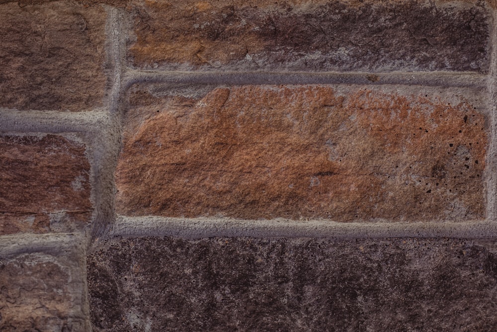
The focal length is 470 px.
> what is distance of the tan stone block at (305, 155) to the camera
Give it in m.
0.516
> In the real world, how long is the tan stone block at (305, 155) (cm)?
40.0
